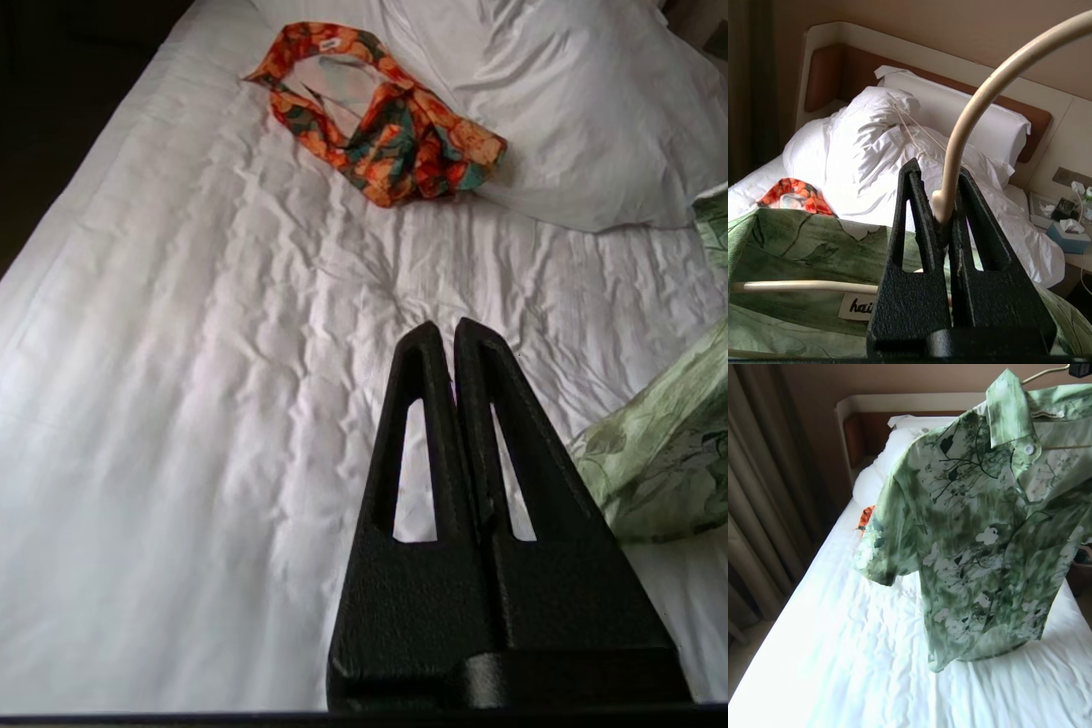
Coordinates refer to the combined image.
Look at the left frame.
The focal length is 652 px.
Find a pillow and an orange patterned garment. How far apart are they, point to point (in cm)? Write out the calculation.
Pillow: at (600, 111), depth ~ 108.9 cm
Orange patterned garment: at (389, 130), depth ~ 102.6 cm
Gap across the image ~ 36.1 cm
Depth gap = 108.9 - 102.6 = 6.3 cm
Distance = sqrt(gap across the image**2 + depth gap**2) = sqrt(36.1**2 + 6.3**2) = 36.6 cm
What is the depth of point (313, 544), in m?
0.662
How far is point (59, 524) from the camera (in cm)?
58.5
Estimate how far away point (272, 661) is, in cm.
57.8
